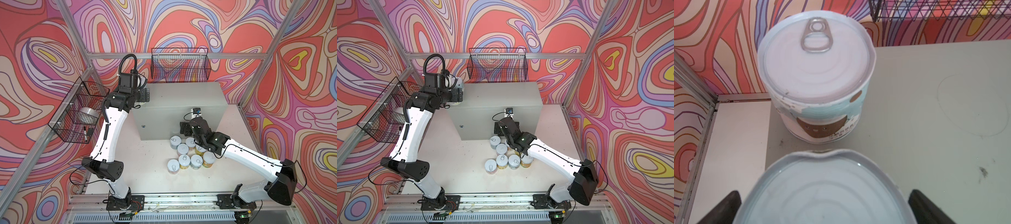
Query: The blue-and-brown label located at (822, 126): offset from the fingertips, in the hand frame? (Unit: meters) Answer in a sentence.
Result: That's 0.000 metres right, 0.016 metres up and 0.042 metres forward.
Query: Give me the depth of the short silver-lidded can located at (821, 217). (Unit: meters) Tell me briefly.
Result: Estimated at 0.072 metres.
